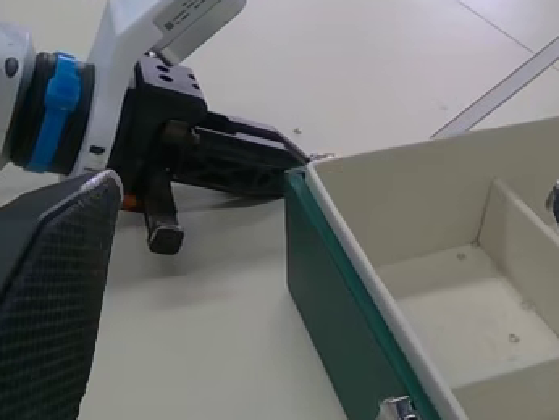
<question>What depth does the camera see the surface at <281, 238> at? Roughly is fine. Don't use digits.</question>
<answer>Two hundred eighty millimetres.</answer>
<question>How much distance lies between the surface at <97, 275> and the surface at <416, 228>, point to point? Roughly is fine. Don't use digits.</question>
<answer>One hundred seventy-nine millimetres.</answer>
<question>Which has the larger depth value, the surface at <341, 373> or the surface at <97, 275>?</question>
<answer>The surface at <341, 373>.</answer>
<question>How much distance separates the camera from the surface at <461, 383>? Roughly is fine. Don't use digits.</question>
<answer>One hundred seventy-five millimetres.</answer>
<question>What is the depth value of the surface at <238, 406>? Roughly is fine. Don't use digits.</question>
<answer>Two hundred seventeen millimetres.</answer>
